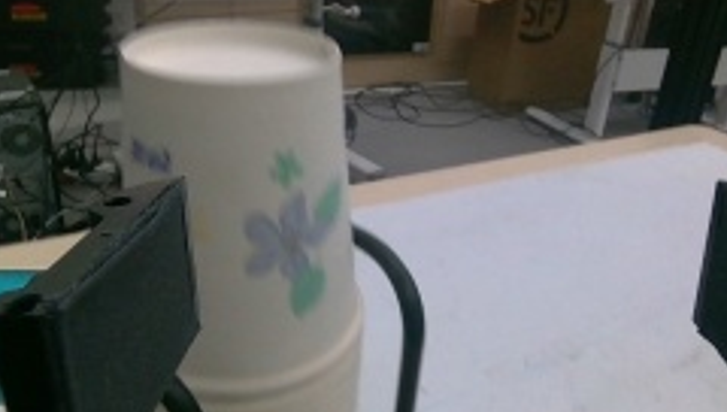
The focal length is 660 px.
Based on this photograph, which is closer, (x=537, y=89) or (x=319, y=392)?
(x=319, y=392)

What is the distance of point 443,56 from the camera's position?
306.6cm

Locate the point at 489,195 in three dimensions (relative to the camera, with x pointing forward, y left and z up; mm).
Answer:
(554, -107, 9)

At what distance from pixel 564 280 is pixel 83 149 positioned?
71.50 inches

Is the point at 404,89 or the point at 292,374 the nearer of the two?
the point at 292,374

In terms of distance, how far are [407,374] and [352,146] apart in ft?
6.94

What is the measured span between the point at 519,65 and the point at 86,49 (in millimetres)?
1736

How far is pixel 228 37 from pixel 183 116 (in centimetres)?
3.2

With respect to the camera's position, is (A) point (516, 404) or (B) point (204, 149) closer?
(B) point (204, 149)

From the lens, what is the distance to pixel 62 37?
2562 mm

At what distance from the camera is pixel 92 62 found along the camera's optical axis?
2.65 m

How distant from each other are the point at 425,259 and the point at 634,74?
2173 mm

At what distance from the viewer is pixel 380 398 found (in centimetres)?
33.3

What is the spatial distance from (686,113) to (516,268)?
1.21 m

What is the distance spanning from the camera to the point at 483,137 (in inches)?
97.23

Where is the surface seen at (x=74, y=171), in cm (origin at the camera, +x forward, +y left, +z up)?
(191.5, 82.8, 10.0)

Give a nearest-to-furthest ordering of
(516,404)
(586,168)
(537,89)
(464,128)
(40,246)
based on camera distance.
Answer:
(516,404) < (40,246) < (586,168) < (464,128) < (537,89)

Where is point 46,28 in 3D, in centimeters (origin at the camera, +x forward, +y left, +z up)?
(253.0, 119.7, 67.1)

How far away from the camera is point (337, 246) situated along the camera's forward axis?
173 mm

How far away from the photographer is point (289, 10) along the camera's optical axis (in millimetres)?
2135

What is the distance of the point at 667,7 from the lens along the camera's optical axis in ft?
9.13

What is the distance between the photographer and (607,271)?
0.46m

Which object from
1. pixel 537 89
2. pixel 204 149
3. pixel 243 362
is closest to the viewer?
pixel 204 149
